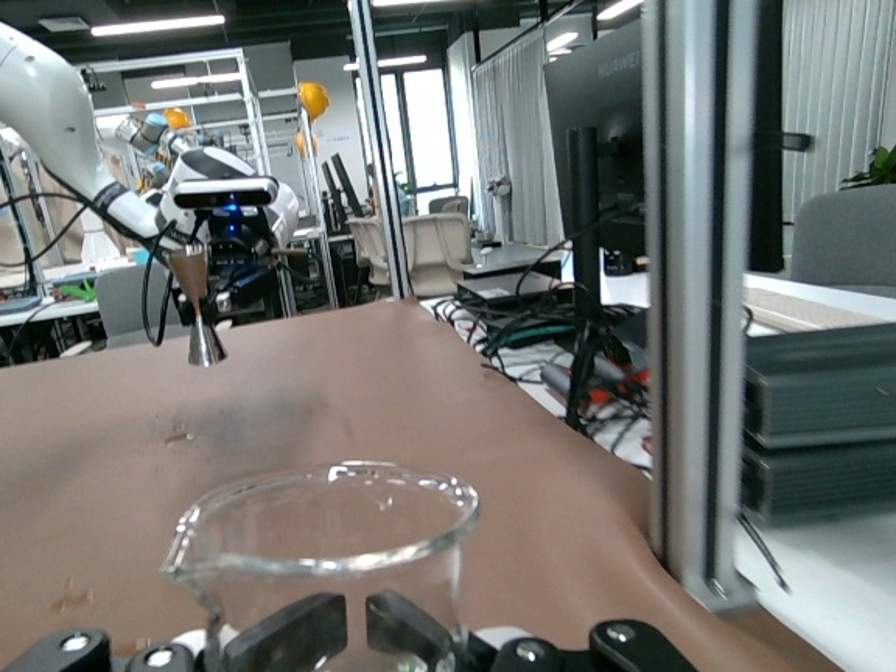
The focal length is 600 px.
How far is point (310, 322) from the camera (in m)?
1.402
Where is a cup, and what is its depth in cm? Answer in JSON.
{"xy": [324, 571], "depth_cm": 10.3}
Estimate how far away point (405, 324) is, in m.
1.246
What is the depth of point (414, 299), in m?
1.477
